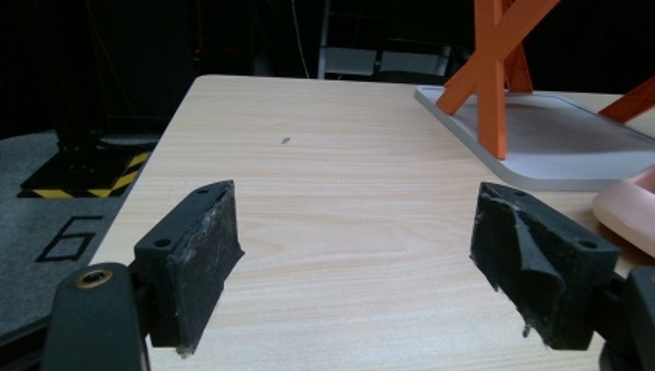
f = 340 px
(1) Depth estimate for point (201, 173), please.
Solution: 257 mm
(2) how far is point (360, 265) from point (201, 173) in real life
Solution: 144 mm
(3) Give me the depth of point (360, 265).
Solution: 190 mm
(4) What's the 3D distance point (272, 285) to point (272, 204)?
Solution: 70 mm
